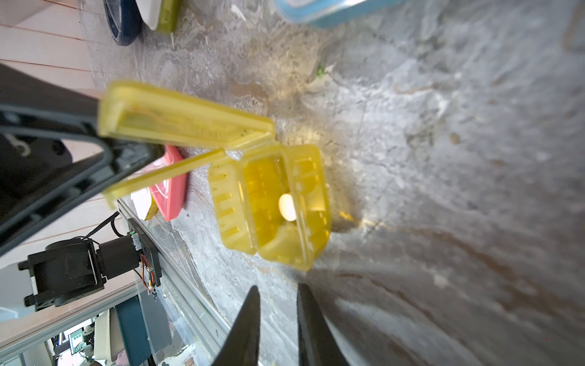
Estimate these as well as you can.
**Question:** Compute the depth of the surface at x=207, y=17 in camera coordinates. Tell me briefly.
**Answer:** Depth: 11.8 centimetres.

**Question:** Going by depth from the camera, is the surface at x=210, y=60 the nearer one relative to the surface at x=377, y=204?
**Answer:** Nope.

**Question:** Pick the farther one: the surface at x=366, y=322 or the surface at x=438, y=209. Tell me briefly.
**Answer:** Probably the surface at x=366, y=322.

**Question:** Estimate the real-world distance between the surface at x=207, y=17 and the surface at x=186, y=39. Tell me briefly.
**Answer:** It's about 3.3 centimetres.

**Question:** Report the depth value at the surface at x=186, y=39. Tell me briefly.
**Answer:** 14.1 centimetres, roughly.

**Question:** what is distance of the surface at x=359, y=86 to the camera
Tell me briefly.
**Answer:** Roughly 6.6 centimetres from the viewpoint.

